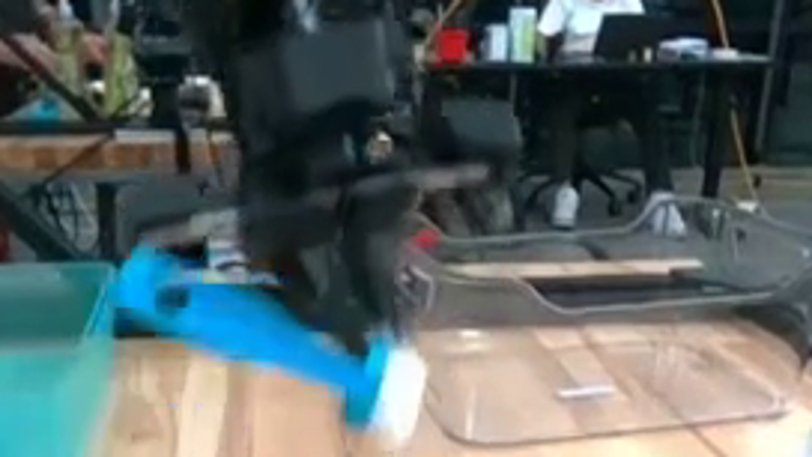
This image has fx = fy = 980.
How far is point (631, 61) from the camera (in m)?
3.799
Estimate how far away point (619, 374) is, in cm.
65.2
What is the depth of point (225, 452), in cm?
56.7
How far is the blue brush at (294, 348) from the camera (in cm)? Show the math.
Real span ~ 14.3 cm
Endpoints: (120, 269), (419, 405)
Span in pixels = sqrt((419 - 120)**2 + (405 - 269)**2) = 328 px
Distance from the camera = focal length * real span / span in pixels = 980 * 14.3 / 328 = 42.7 cm
